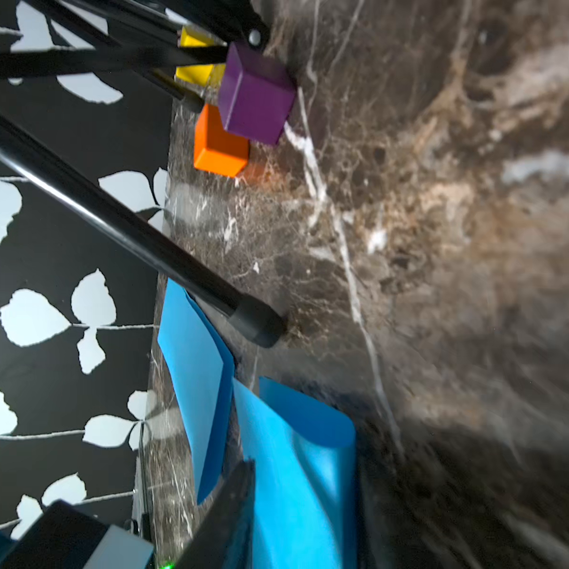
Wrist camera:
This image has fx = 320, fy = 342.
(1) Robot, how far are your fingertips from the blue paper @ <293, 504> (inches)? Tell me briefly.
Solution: 0.4 in.
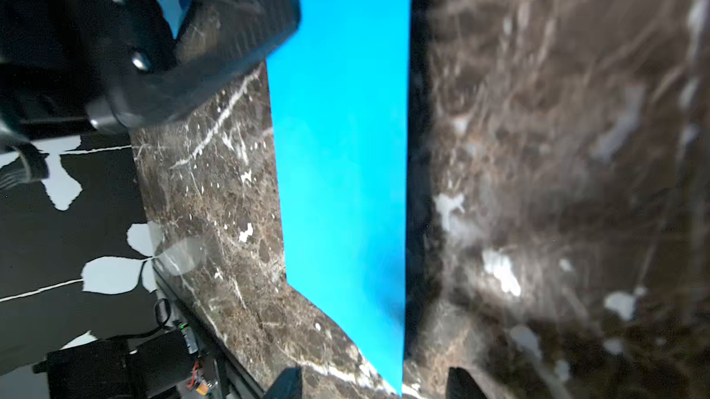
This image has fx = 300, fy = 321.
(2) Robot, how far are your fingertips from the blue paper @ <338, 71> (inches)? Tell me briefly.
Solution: 4.1 in.
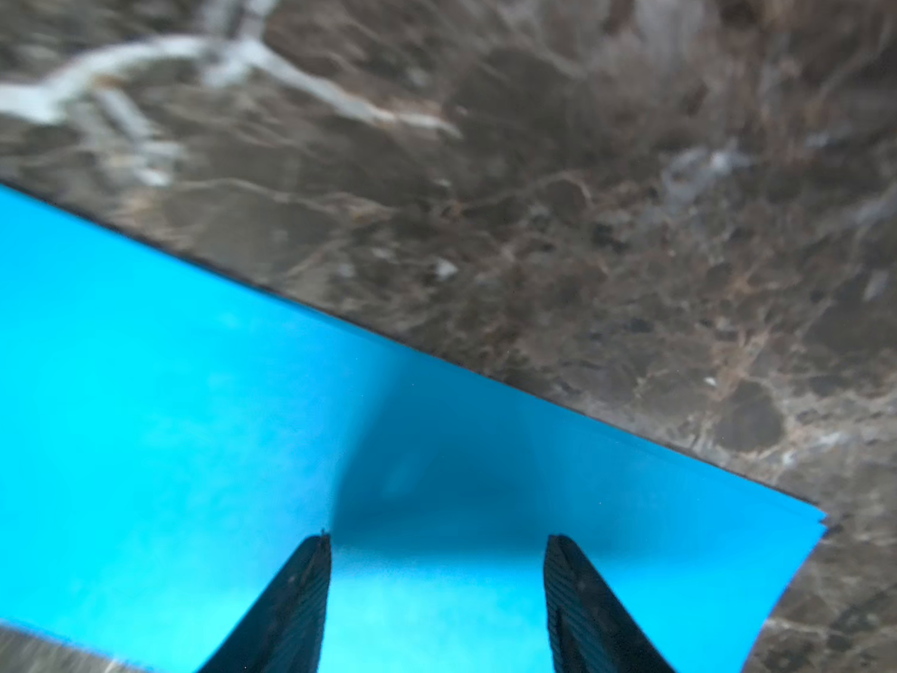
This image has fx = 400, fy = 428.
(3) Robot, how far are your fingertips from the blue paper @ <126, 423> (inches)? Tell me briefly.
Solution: 3.2 in.
